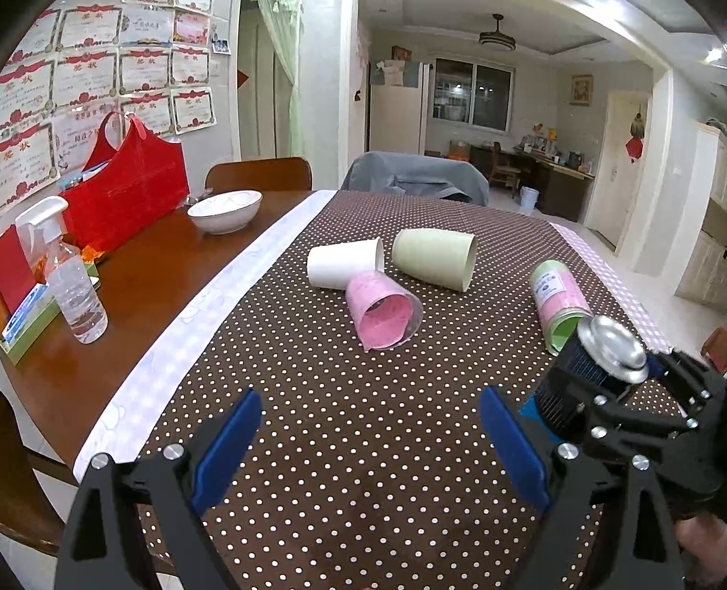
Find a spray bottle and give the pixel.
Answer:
(74, 277)

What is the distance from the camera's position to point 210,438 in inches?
2.90

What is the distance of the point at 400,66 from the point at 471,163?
6.395 feet

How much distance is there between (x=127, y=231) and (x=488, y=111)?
5124mm

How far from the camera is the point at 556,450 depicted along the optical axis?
62 mm

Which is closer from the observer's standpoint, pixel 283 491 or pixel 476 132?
pixel 283 491

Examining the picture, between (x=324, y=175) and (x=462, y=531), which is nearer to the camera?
(x=462, y=531)

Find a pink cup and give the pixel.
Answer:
(383, 308)

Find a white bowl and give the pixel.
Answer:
(224,211)

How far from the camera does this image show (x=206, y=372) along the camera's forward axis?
26.1 centimetres

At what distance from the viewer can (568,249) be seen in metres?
0.536

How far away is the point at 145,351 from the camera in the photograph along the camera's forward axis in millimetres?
278

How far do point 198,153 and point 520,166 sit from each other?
4421mm

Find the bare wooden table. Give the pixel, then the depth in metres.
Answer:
[143,277], 0.417 metres

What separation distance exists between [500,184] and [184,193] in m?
4.474

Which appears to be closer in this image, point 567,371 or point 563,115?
point 567,371

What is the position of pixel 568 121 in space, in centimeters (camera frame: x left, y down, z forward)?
(-318.9, -279.6, 315.8)

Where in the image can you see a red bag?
(124, 192)

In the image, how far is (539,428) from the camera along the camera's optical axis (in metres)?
0.076

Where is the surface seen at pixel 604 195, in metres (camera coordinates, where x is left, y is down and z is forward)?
(-3.199, -1.400, 2.764)

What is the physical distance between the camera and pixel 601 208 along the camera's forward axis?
9.405ft

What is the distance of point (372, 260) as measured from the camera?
33.4cm

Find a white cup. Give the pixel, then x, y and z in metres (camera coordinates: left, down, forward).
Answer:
(345, 263), at (0.021, -0.037, 0.343)
